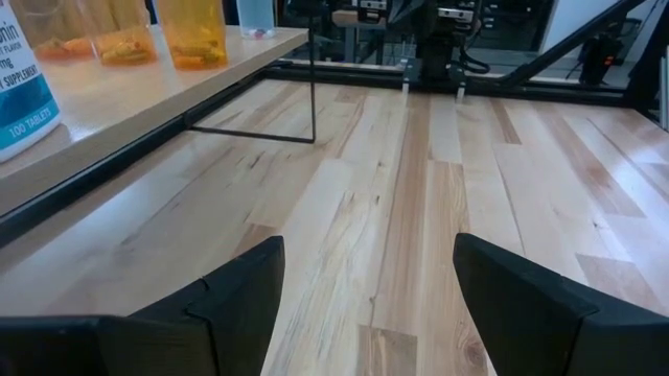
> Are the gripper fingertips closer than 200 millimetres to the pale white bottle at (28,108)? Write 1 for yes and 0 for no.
1
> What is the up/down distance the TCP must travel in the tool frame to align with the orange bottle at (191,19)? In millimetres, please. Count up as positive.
90
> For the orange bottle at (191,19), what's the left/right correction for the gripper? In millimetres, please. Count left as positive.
117
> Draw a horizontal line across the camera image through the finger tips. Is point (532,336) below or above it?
below
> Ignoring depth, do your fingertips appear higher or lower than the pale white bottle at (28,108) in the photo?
lower
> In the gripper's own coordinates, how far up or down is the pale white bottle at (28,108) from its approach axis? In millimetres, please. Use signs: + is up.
42
